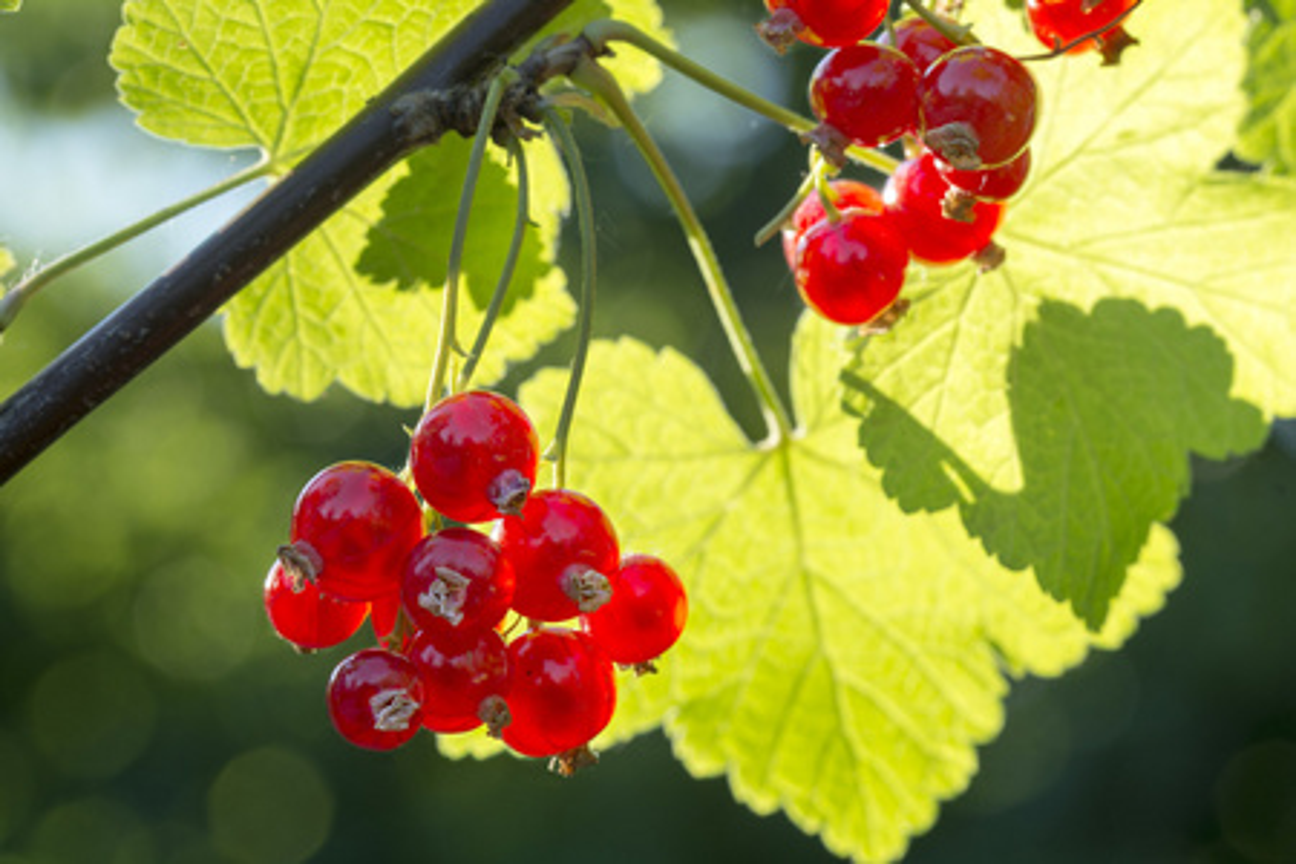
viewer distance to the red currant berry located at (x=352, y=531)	5.8 inches
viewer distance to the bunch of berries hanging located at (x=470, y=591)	5.7 inches
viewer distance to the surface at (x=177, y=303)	6.1 inches
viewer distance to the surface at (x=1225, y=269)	7.8 inches
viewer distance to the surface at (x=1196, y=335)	7.7 inches
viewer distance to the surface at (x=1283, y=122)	7.0 inches
